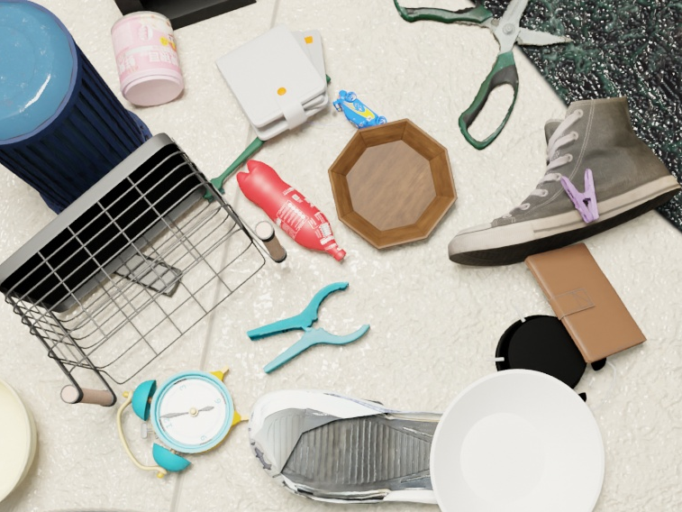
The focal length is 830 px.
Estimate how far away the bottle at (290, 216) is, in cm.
86.5
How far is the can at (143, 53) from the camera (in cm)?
88.7
